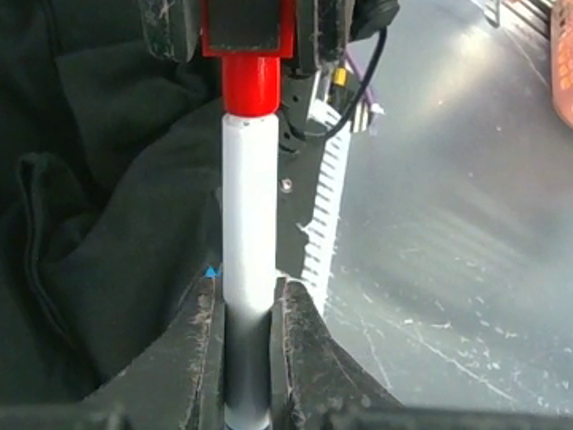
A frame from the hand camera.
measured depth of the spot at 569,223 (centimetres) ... 74
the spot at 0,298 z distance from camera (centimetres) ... 32
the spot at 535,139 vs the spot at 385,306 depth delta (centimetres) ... 23
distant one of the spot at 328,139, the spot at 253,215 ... spot at 328,139
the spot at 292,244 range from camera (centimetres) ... 50
